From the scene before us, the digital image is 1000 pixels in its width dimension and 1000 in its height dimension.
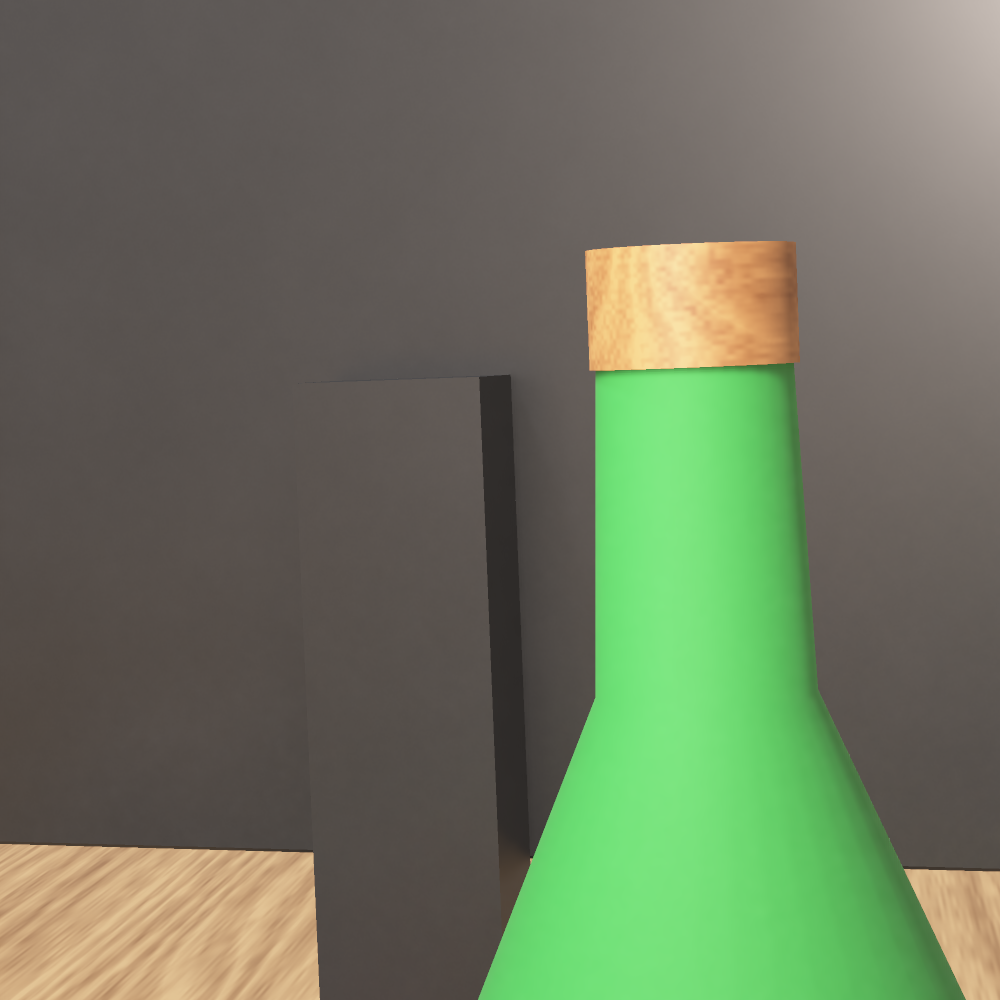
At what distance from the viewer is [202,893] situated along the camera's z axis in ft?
4.86

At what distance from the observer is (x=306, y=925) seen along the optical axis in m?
1.39

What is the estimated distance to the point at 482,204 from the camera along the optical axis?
0.76m

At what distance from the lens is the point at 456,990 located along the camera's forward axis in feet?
2.47

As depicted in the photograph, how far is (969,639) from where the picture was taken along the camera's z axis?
72.4cm

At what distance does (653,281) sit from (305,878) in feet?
3.82

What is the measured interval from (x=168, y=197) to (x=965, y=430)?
0.24 meters

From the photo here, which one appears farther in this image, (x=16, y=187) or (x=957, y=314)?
(x=16, y=187)

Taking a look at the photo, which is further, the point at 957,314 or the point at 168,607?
the point at 168,607

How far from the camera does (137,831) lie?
0.81 metres

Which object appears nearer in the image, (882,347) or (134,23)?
(882,347)

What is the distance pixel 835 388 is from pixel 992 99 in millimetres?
86

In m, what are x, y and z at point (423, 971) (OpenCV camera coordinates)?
(-0.021, 0.130, 0.755)

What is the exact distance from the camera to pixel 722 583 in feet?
1.24

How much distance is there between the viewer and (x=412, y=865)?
75.4cm

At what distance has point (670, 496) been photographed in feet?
1.24

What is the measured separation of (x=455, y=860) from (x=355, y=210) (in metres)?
0.18

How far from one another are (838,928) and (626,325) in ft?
0.29

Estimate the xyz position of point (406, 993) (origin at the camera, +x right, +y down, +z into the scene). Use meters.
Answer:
(-0.026, 0.136, 0.757)

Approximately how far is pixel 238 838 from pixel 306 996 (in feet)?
1.48

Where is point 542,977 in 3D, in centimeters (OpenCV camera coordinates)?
(0.6, 6.6, 37.8)
